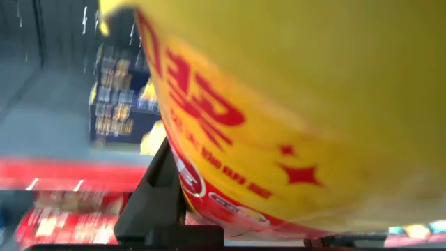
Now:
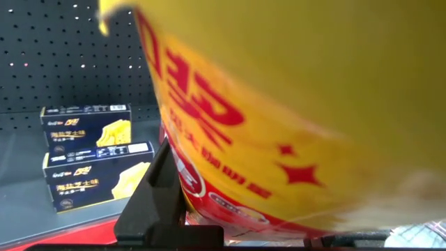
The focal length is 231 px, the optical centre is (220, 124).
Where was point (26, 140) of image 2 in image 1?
[79, 78]
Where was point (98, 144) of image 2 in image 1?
[139, 98]
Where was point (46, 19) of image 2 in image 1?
out of view
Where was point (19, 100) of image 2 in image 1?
[82, 39]
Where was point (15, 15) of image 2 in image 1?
out of view
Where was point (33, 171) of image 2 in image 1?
[79, 105]
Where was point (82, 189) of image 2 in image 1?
[117, 131]
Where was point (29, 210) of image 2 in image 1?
[68, 137]
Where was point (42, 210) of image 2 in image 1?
[78, 140]
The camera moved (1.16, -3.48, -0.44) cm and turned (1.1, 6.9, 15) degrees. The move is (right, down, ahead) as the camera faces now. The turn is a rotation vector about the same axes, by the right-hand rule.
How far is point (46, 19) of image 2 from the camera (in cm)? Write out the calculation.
Match in image 1: out of view, so can't triangulate
Estimated depth ≈ 42.0 cm
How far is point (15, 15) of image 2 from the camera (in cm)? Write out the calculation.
Match in image 1: out of view, so can't triangulate
Estimated depth ≈ 40.0 cm
